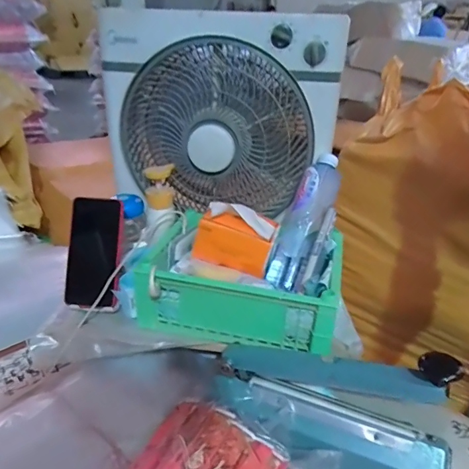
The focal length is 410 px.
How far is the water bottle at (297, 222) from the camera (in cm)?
64.0
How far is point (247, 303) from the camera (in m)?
0.576
